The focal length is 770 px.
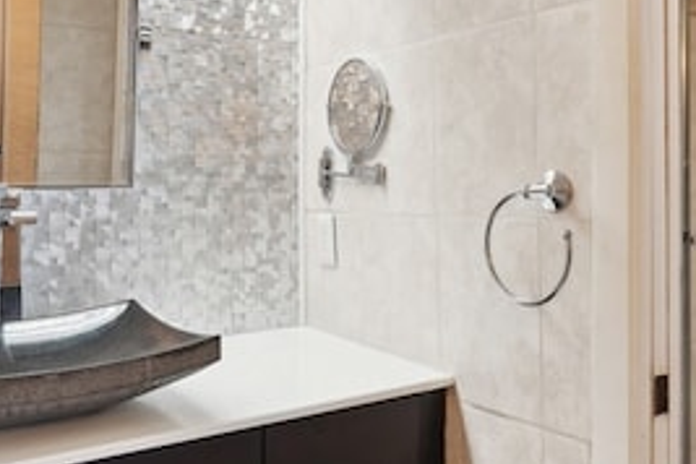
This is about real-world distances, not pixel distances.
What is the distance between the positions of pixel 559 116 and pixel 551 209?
17 cm

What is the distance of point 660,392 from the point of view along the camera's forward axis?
50.6 inches

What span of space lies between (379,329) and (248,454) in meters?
0.55

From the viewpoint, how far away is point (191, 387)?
5.12ft

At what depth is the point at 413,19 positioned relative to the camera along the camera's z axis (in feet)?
5.49

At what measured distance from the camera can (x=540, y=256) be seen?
1411mm

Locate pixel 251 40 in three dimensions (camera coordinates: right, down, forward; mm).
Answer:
(-253, -511, 2027)

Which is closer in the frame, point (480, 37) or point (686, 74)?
point (480, 37)

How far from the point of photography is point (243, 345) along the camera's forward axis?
6.37ft

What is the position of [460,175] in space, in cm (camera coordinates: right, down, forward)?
(23, -12, 157)

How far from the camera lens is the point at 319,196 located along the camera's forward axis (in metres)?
2.04

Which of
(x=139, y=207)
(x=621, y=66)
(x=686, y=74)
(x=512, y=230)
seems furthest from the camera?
(x=686, y=74)

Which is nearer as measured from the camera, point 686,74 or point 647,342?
point 647,342

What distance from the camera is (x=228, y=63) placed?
2.00 metres

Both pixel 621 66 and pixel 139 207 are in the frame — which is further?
pixel 139 207

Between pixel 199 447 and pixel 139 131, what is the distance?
862 mm

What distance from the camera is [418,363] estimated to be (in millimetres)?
1711

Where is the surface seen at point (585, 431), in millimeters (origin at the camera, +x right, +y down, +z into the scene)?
(408, 338, 1338)

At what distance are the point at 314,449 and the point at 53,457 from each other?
1.50 feet

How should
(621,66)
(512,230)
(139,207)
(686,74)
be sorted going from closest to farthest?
(621,66) → (512,230) → (139,207) → (686,74)

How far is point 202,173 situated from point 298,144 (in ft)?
0.94

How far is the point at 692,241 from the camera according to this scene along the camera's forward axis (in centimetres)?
257

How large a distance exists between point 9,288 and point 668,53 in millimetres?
1417
